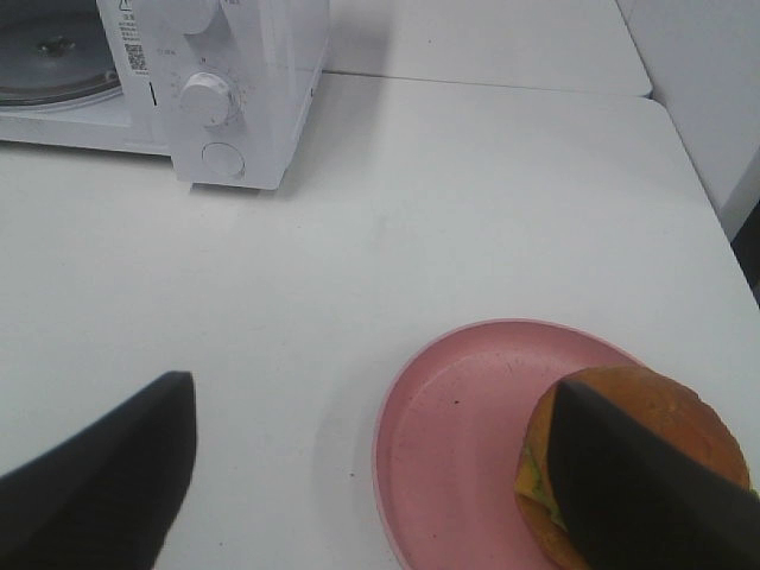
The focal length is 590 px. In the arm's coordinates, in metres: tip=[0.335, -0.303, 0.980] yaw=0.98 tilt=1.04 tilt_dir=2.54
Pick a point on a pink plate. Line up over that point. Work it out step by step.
Pink plate: at (453, 420)
Going straight down, the gripper lands: below the picture
Error right in the picture ≈ 0.061 m
Error up in the picture ≈ 0.110 m
Picture right, in the arm's axes = (cos(yaw), sin(yaw)) = (cos(0.98), sin(0.98)) = (0.557, 0.830)
Picture up, in the arm's axes = (-sin(yaw), cos(yaw)) = (-0.830, 0.557)
Move = error right × picture right + error up × picture up = 0.061 × (0.557, 0.830) + 0.110 × (-0.830, 0.557) = (-0.057, 0.112) m
Goal = tip + move = (0.335, -0.303) + (-0.057, 0.112) = (0.278, -0.191) m
Length of the move = √((-0.057)² + 0.112²) = 0.126 m
Lined up to begin with (within 0.02 m)? 0.126 ≥ 0.02, so no
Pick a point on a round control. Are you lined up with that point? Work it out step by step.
Round control: at (207, 100)
Going straight down, the gripper lands: below the picture
Error right in the picture ≈ -0.120 m
Error up in the picture ≈ 0.329 m
Picture right, in the arm's axes = (cos(yaw), sin(yaw)) = (cos(0.98), sin(0.98)) = (0.557, 0.830)
Picture up, in the arm's axes = (-sin(yaw), cos(yaw)) = (-0.830, 0.557)
Move = error right × picture right + error up × picture up = -0.120 × (0.557, 0.830) + 0.329 × (-0.830, 0.557) = (-0.340, 0.084) m
Goal = tip + move = (0.335, -0.303) + (-0.340, 0.084) = (-0.005, -0.219) m
Length of the move = √((-0.340)² + 0.084²) = 0.350 m
Lined up (within 0.02 m)? 0.350 ≥ 0.02, so no
